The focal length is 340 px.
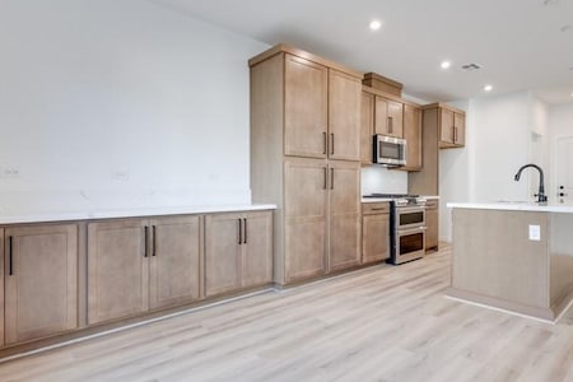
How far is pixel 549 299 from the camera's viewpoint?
2615 millimetres

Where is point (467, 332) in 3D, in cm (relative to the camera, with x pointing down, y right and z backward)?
(106, 136, -247)

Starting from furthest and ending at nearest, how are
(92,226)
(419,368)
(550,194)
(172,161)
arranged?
(550,194)
(172,161)
(92,226)
(419,368)

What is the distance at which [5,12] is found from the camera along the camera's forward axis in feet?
8.95

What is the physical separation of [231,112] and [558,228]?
3382mm

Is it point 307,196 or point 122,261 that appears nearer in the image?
point 122,261

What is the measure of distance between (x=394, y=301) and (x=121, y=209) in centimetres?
250

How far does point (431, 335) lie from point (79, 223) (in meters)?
2.65

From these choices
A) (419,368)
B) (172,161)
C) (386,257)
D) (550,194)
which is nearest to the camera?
(419,368)

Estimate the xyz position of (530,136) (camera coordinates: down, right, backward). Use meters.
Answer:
(-0.95, 4.27, -5.55)

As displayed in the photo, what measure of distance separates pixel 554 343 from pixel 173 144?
3551 mm

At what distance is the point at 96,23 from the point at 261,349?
294 cm

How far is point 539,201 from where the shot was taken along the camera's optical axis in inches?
119

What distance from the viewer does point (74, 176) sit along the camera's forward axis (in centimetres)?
296

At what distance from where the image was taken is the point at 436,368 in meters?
2.01

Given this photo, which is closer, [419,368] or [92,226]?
[419,368]

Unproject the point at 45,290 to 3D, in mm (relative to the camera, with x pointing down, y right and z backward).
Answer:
(661, -1584, -2518)

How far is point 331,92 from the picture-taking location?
3.94 metres

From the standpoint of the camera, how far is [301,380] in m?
1.98

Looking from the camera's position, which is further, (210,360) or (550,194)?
(550,194)

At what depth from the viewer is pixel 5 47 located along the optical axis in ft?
8.95

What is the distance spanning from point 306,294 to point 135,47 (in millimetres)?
2832

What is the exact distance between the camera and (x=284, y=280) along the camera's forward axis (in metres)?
3.59
